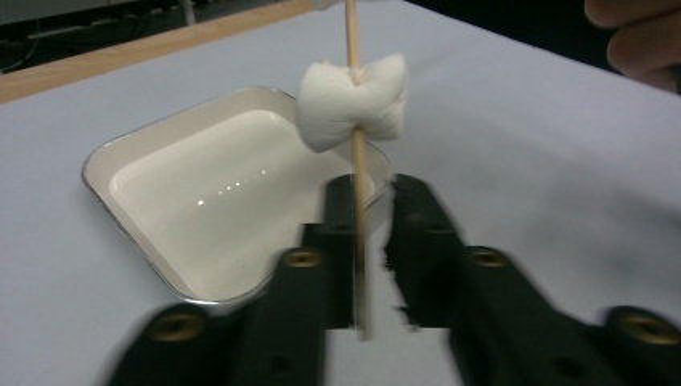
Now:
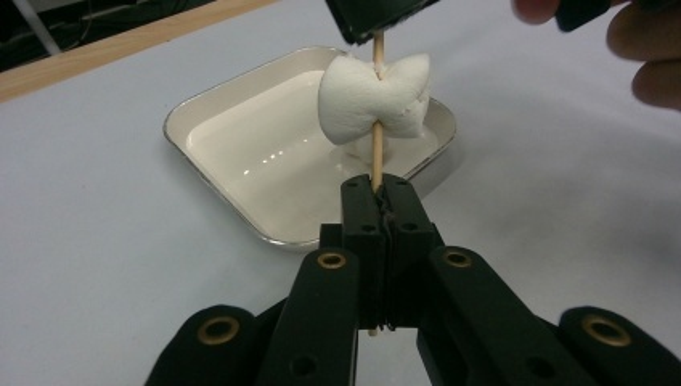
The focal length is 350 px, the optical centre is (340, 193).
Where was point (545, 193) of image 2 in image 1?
[477, 240]
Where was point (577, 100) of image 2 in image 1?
[509, 146]
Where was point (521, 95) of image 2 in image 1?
[458, 140]
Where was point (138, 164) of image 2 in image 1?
[52, 209]
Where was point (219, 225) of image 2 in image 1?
[136, 279]
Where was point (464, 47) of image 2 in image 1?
[407, 90]
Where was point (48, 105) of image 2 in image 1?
out of view
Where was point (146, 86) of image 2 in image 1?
[74, 121]
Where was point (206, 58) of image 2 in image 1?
[144, 93]
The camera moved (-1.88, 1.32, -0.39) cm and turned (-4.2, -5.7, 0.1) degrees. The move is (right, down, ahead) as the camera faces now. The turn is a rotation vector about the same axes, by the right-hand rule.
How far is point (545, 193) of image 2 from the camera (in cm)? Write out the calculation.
Same point in image 1: (477, 240)
Lens distortion: small
With the camera's turn undone = (477, 240) rotated by (4.2, 5.7, -0.1) degrees = (518, 215)
Shift in x = 518 - 545 = -27 px
Pixels from centre = 518 - 340 = 178 px
Depth = (focal length × move right - pixels from centre × move ahead) / shift = (350 × (-1.88) - 178 × (-0.39)) / (-27) = (-658 - (-69.42)) / (-27) = -588.58 / (-27) = 21.8 cm
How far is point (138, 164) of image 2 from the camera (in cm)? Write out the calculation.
Same point in image 1: (52, 209)
Lens distortion: small
With the camera's turn undone = (52, 209) rotated by (4.2, 5.7, -0.1) degrees = (106, 184)
Shift in x = 106 - 138 = -32 px
Pixels from centre = 106 - 340 = -234 px
Depth = (focal length × move right - pixels from centre × move ahead) / shift = (350 × (-1.88) - (-234) × (-0.39)) / (-32) = (-658 - 91.26) / (-32) = -749.26 / (-32) = 23.4 cm
